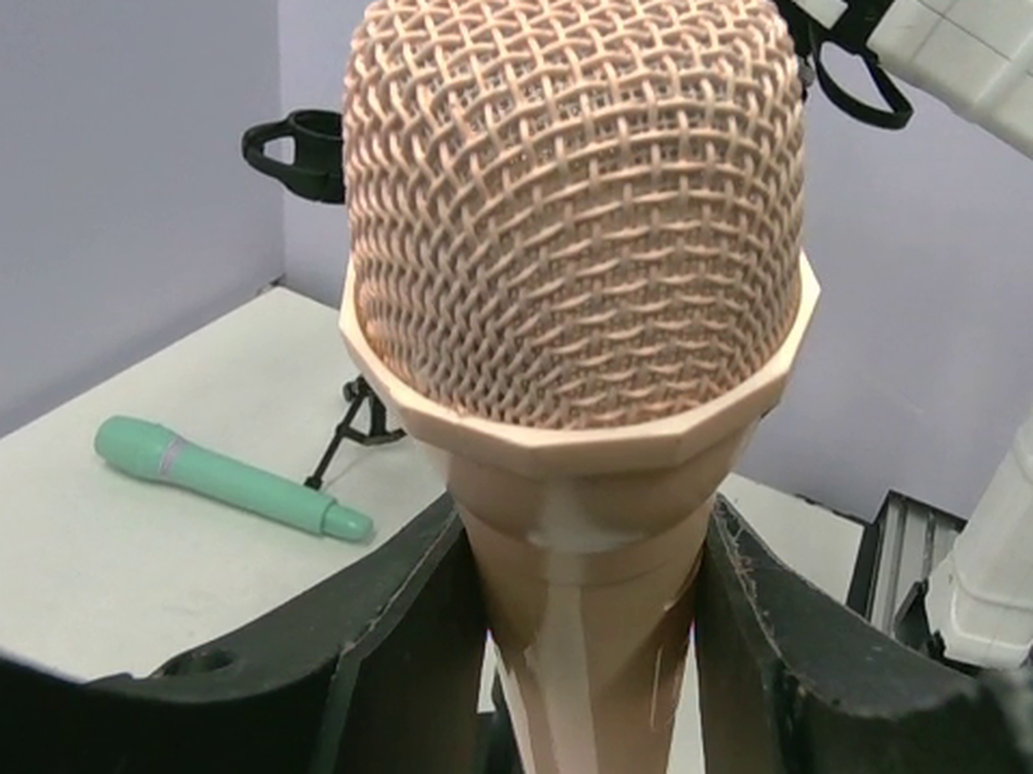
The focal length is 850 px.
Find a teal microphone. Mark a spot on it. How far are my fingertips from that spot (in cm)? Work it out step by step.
Where the fingertips would meet: at (590, 506), depth ≈ 14.9 cm
Teal microphone: at (145, 451), depth ≈ 68.0 cm
Ahead = object depth - fingertip depth = 68.0 - 14.9 = 53.1 cm
Right of the fingertips ≈ -37.7 cm
Down from the fingertips ≈ 1.8 cm
Straight-line distance = sqrt(ahead^2 + right^2 + down^2) = sqrt(53.1^2 + (-37.7)^2 + 1.8^2) = 65.1 cm
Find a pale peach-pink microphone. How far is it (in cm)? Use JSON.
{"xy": [583, 289], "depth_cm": 7.2}
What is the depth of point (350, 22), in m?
0.82
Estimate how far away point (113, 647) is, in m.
0.57
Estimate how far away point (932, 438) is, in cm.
83.4
